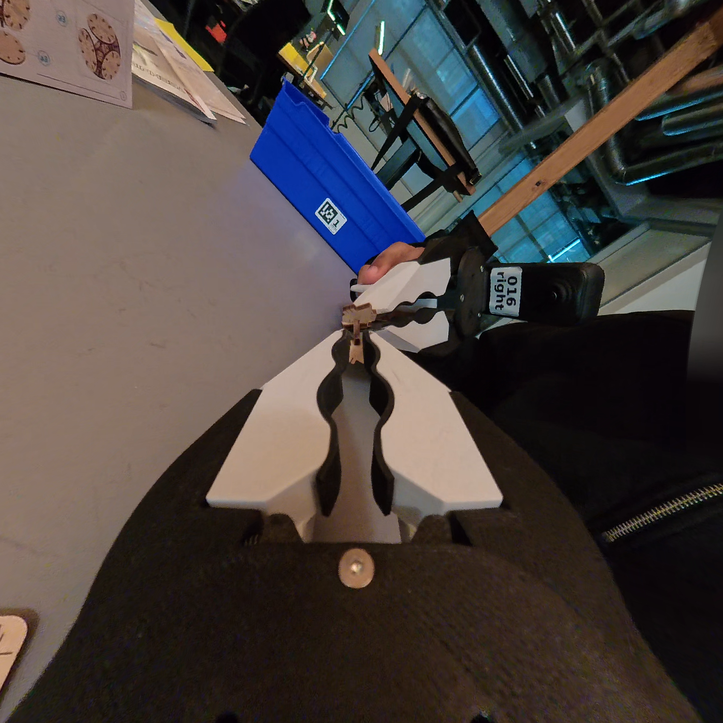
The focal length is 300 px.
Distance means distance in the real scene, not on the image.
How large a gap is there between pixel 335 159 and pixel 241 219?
0.588ft

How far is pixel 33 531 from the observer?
0.090 metres

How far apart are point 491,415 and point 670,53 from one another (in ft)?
10.614

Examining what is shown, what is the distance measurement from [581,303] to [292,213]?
1.209 ft

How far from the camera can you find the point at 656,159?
2787 millimetres

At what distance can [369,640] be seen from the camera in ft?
0.140

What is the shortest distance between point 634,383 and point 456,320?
156 mm

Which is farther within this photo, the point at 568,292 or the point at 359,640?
the point at 568,292

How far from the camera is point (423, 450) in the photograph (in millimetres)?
76

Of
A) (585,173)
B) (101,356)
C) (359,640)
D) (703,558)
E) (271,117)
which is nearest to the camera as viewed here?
(359,640)

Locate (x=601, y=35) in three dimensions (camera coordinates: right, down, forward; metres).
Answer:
(2.203, -3.000, 2.789)

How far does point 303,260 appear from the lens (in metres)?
0.357

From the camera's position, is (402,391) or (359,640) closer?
(359,640)

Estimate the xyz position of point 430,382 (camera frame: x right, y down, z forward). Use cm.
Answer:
(2.3, 0.7, 9.9)

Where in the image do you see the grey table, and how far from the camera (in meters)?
(137, 273), 0.172 meters

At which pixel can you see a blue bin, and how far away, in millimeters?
[324, 196], 426 millimeters

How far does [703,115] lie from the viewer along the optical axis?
78.80 inches

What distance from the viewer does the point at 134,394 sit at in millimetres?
133

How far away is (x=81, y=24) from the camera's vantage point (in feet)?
0.688
